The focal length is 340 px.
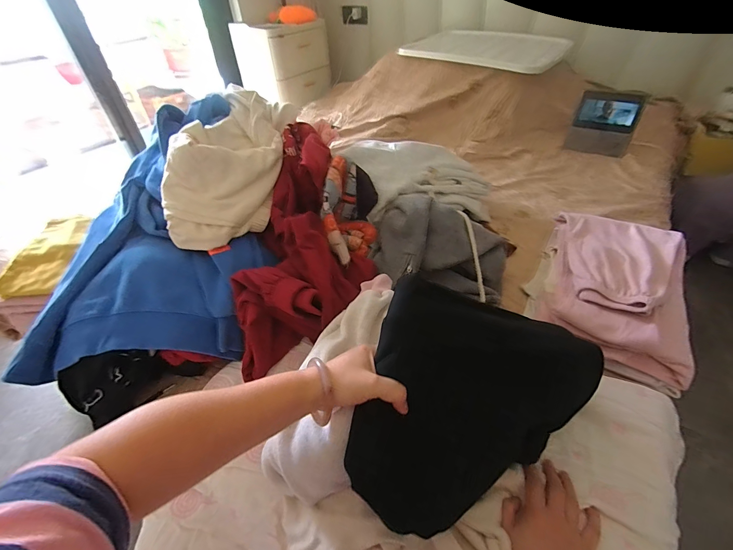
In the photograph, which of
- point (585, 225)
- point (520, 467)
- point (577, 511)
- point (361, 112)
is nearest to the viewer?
point (577, 511)

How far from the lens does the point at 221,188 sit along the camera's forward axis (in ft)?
1.904

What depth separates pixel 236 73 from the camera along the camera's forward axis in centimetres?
172.9

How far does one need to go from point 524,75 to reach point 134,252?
1.317 metres

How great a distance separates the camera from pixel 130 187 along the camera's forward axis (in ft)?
1.926

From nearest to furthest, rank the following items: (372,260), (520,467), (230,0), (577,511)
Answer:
(577,511) < (520,467) < (372,260) < (230,0)

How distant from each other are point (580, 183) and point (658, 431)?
0.763 m

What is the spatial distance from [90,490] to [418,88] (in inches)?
56.28

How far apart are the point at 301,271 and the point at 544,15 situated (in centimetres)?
155.7

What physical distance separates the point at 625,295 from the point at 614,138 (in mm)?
792

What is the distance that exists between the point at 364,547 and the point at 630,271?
0.600 metres

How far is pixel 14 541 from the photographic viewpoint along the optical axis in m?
0.190

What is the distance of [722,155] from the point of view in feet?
3.719

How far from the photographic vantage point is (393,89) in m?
1.359

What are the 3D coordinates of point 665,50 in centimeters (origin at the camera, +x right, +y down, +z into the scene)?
(112.4, -84.5, 127.0)

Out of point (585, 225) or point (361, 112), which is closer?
point (585, 225)

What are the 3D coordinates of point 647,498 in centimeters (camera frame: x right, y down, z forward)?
(33.8, 26.9, 40.7)

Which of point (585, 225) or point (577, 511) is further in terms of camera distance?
point (585, 225)

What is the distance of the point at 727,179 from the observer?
3.666 ft

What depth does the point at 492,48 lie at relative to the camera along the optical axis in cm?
125.5

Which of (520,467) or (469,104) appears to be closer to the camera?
(520,467)

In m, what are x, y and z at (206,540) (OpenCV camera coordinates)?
(-0.201, 0.334, 0.425)

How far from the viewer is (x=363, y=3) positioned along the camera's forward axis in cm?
175.9
